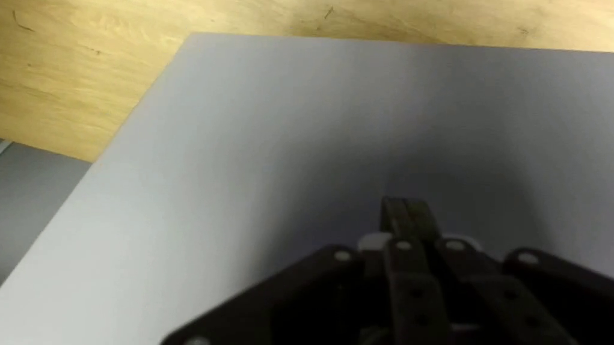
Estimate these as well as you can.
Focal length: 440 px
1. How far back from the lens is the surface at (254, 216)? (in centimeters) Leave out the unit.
17.8
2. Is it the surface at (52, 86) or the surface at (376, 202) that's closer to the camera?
surface at (376, 202)
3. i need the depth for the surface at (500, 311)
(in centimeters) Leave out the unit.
9.0
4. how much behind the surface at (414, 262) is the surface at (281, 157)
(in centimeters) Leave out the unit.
8.6
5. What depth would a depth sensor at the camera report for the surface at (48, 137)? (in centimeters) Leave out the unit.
86.9
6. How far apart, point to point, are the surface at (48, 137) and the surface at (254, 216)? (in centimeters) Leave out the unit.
84.4
